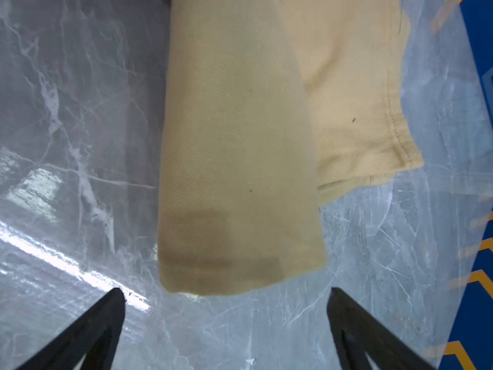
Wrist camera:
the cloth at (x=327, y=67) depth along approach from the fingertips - 16 centimetres
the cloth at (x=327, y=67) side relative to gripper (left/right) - right
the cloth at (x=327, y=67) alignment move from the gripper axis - right: 9 centimetres; up: 9 centimetres
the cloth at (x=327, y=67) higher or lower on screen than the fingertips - higher
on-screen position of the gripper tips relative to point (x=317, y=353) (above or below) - above
